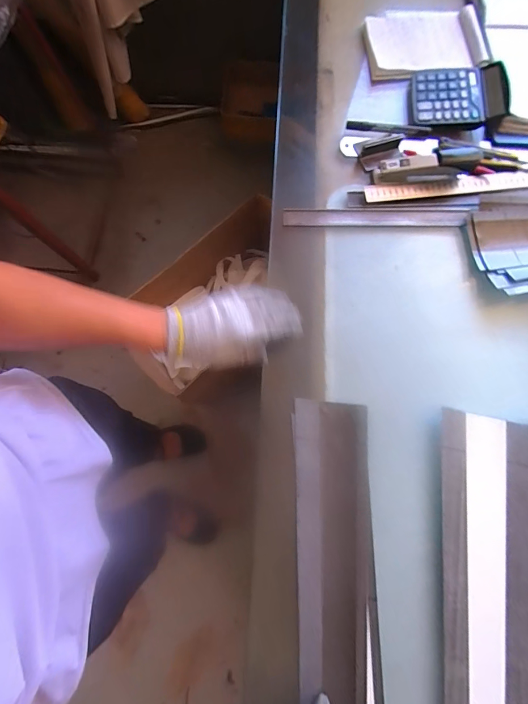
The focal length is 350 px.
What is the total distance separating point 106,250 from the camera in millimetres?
1389

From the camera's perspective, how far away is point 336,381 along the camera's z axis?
503mm

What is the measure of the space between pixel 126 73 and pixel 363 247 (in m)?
1.240

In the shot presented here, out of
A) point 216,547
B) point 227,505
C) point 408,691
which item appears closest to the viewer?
point 408,691

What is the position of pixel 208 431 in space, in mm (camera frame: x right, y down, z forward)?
(-190, 246, 1216)

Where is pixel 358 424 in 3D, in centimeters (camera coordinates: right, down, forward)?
(12.4, 8.9, 49.3)

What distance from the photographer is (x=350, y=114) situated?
0.600 meters

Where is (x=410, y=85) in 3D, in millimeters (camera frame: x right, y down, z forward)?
(283, -519, 615)

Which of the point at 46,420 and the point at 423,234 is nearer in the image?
the point at 46,420

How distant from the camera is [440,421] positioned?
48.5 cm

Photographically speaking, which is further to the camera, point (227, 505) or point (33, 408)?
point (227, 505)

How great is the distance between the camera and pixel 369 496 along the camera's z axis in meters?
0.486

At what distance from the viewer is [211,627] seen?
48.05 inches

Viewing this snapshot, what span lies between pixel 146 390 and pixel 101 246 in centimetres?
64.5

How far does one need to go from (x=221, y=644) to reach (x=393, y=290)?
3.953 ft

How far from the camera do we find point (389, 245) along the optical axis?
541 millimetres

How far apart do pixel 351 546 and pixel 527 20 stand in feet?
3.488

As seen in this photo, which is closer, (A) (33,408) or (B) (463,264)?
(A) (33,408)

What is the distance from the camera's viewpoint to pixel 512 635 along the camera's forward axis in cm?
45.5

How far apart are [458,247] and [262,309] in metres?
0.353

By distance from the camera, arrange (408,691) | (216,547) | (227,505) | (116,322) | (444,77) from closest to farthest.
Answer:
1. (116,322)
2. (408,691)
3. (444,77)
4. (227,505)
5. (216,547)

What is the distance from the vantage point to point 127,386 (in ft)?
4.185

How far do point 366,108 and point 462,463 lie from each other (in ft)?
2.001
